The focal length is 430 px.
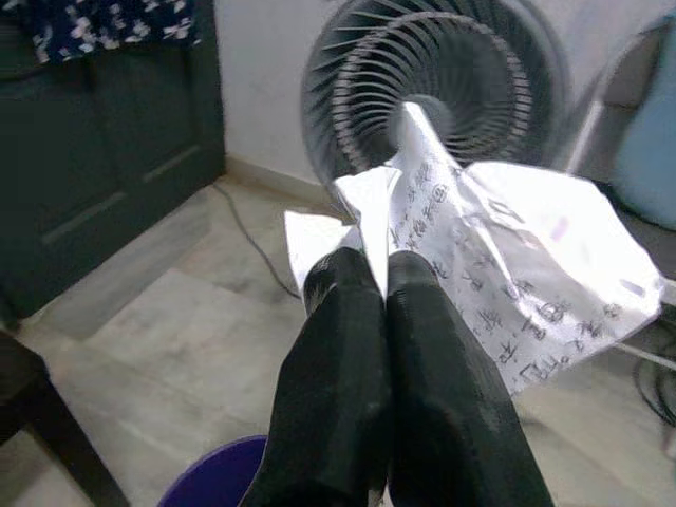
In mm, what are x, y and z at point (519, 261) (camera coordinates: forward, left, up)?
(97, -41, -2)

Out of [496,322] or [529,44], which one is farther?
[529,44]

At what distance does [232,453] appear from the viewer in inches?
20.92

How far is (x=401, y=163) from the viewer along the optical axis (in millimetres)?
113

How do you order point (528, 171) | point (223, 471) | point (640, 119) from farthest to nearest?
point (640, 119) → point (223, 471) → point (528, 171)

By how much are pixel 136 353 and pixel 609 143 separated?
1.12m

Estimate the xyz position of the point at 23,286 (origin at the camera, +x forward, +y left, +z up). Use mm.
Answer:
(940, 685, -79)

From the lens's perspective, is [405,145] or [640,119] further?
[640,119]

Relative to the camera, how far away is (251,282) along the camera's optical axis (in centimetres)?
112.4

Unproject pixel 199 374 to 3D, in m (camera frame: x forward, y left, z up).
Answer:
(0.914, 0.294, -0.263)

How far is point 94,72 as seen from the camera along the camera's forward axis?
933 mm

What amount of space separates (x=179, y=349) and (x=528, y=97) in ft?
2.79

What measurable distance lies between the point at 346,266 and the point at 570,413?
1015 millimetres

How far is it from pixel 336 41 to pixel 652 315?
387mm

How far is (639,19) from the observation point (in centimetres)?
85.9

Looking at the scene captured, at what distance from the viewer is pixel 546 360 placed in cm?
9.9

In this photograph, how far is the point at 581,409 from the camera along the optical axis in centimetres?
91.4

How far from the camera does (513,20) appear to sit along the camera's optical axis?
0.36 metres

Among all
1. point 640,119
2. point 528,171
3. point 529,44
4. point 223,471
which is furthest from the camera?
point 640,119

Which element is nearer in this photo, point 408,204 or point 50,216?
point 408,204

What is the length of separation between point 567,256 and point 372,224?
1.68 inches

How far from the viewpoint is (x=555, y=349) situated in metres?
0.10

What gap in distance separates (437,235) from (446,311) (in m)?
0.04
